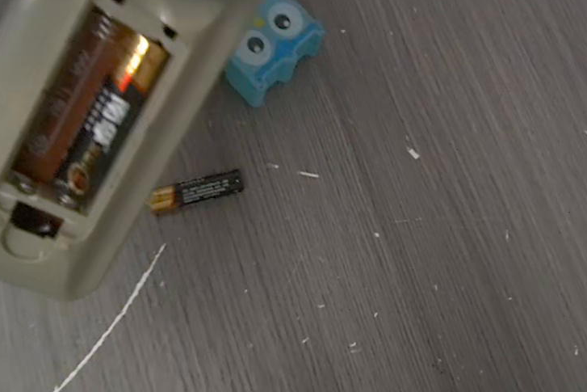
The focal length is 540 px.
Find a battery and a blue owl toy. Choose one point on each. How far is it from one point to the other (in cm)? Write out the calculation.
Battery: at (178, 196), depth ≈ 24.1 cm
Blue owl toy: at (285, 34), depth ≈ 26.3 cm
Gap in the image plane ≈ 8.8 cm
Depth gap = 26.3 − 24.1 = 2.2 cm
Straight-line distance = √(gap in the image plane² + depth gap²) = √(8.8² + 2.2²) = 9.1 cm
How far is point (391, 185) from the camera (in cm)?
27.3
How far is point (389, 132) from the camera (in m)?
0.281
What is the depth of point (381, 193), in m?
0.270
